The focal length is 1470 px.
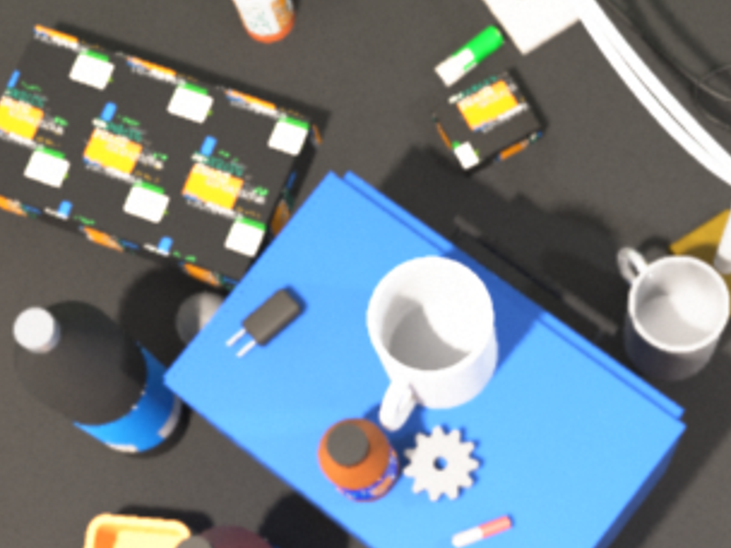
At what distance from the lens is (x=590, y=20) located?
1313mm

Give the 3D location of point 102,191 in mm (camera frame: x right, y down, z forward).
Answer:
(-248, -77, 1404)

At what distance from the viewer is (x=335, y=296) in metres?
1.183

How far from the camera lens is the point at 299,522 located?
4.415 ft

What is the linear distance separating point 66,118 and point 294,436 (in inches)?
17.89

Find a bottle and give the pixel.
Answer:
(359,460)

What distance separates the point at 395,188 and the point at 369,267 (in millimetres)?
258

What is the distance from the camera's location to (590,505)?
1.108m

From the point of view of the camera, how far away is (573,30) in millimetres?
1457

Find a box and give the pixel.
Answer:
[143,159]

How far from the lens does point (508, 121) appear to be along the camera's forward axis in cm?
140.6

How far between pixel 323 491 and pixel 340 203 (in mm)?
237

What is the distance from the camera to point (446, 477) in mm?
1112

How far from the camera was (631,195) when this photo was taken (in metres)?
1.399

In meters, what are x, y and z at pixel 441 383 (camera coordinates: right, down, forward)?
(0.055, 0.080, 1.066)
